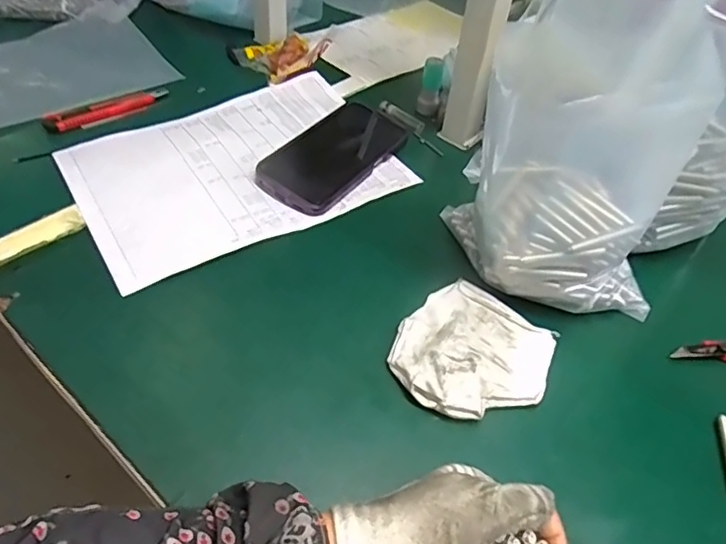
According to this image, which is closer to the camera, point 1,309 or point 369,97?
point 1,309

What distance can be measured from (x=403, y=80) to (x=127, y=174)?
0.37 m

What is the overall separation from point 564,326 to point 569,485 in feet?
0.42

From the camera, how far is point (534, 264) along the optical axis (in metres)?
0.41

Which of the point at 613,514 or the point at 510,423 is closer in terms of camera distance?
the point at 613,514

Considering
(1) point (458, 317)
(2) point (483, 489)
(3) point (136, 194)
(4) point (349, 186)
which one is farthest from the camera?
(4) point (349, 186)

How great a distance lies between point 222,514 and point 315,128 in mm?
411

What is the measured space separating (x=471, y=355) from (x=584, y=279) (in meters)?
0.10

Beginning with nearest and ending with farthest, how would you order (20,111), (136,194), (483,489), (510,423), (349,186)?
(483,489), (510,423), (136,194), (349,186), (20,111)

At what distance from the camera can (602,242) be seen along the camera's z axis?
406 millimetres

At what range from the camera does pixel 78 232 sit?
0.48m

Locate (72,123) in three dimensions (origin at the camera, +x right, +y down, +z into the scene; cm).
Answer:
(-29.8, -15.3, 58.8)

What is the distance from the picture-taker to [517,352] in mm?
424

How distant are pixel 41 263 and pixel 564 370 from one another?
0.41 meters

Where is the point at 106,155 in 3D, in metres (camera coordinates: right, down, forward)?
(-0.243, -0.110, 0.543)

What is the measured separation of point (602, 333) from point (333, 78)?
1.423 ft

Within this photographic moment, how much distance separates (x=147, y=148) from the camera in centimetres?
54.5

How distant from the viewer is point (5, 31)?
77.5 centimetres

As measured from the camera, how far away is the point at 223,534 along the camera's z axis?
0.27m

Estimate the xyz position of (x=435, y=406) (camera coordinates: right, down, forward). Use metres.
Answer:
(0.049, 0.089, 0.381)

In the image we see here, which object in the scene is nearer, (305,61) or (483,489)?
(483,489)

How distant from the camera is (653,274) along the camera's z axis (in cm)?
52.2

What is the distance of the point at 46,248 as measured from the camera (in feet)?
1.53
